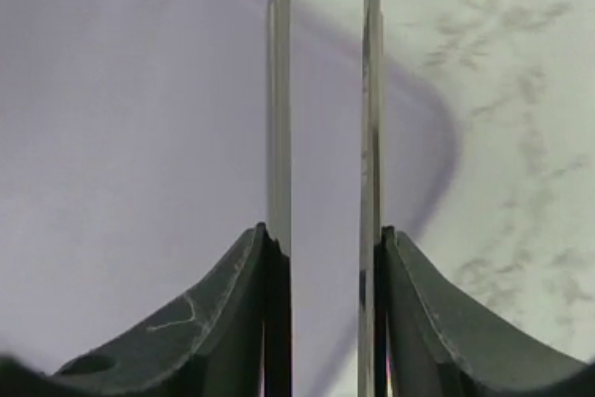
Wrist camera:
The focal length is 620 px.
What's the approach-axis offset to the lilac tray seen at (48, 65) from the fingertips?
142 mm
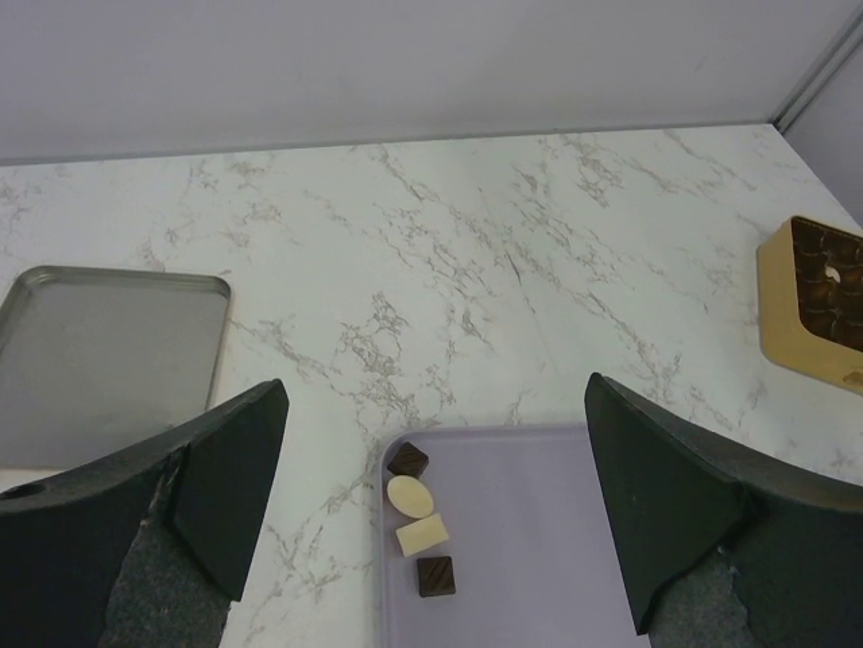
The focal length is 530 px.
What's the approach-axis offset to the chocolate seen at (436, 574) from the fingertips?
25 mm
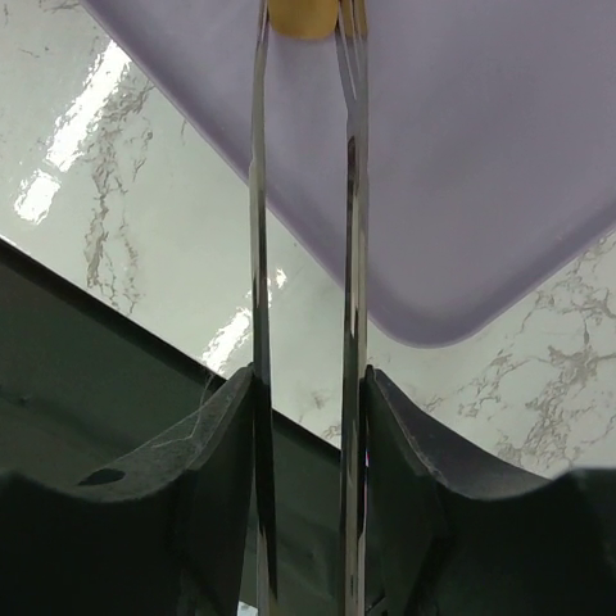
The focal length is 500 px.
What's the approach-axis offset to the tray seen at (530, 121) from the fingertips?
115 mm
